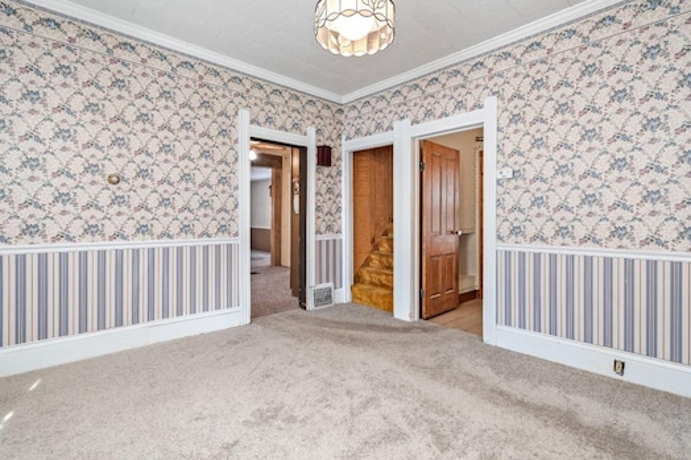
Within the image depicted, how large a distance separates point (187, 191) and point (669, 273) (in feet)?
13.2

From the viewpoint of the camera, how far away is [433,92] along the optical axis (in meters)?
3.74

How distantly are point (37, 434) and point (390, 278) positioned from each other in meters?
3.54

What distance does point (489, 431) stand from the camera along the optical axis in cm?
189

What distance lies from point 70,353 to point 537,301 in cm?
394

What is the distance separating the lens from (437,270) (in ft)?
13.9

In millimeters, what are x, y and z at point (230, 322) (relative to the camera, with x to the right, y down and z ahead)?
(-1243, 997, 3744)

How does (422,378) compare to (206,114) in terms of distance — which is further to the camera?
(206,114)

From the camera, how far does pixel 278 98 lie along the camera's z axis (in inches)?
163

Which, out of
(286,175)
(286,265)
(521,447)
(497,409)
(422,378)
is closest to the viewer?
(521,447)

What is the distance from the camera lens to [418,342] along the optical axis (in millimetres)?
3296

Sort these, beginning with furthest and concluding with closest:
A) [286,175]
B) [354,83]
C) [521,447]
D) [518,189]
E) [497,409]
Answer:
[286,175]
[354,83]
[518,189]
[497,409]
[521,447]

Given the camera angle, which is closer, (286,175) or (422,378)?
(422,378)

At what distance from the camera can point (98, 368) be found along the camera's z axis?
2700mm

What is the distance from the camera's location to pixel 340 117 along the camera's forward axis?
189 inches

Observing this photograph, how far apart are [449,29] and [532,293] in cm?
245

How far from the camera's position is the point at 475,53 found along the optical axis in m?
3.34

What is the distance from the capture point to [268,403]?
2.19 m

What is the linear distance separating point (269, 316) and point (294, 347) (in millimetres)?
1087

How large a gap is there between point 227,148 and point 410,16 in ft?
7.14

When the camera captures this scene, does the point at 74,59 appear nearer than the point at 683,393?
No

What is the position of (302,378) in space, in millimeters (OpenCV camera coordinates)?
(-311, 1089, 2525)

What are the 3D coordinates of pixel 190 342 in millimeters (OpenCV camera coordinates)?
(-1471, 1066, 3302)
